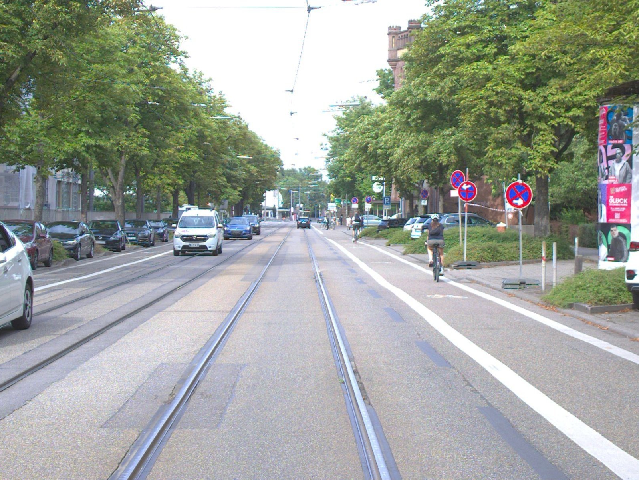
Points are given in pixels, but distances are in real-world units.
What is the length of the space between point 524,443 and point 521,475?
44.2 inches

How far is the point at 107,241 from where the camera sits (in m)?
60.6

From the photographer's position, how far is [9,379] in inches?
489

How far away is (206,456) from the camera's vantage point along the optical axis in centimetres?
862

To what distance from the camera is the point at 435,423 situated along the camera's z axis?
1004cm

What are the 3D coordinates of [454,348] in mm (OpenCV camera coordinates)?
(1592, 1269, 16169)

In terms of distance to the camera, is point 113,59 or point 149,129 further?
point 149,129

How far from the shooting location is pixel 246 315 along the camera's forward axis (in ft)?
67.4

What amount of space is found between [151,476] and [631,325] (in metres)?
12.9

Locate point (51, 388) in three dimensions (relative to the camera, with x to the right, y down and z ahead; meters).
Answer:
(-2.34, 1.28, 11.92)

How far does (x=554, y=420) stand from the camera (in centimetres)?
1048

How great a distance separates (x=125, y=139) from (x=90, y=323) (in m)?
46.3

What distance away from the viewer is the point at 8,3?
116ft

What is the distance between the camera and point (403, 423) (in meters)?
10.2

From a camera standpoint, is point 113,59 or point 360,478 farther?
point 113,59

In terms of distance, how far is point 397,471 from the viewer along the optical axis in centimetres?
821

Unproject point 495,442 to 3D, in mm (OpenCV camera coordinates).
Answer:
(1190, 1360, 9279)

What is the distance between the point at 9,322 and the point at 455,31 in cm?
2999

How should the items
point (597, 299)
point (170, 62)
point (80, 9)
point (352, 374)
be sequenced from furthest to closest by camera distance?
point (170, 62) → point (80, 9) → point (597, 299) → point (352, 374)

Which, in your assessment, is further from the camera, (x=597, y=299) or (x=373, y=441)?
(x=597, y=299)

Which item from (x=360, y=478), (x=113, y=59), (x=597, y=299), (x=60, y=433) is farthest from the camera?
(x=113, y=59)

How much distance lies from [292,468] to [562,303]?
16.5m

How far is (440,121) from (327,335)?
58.3 metres
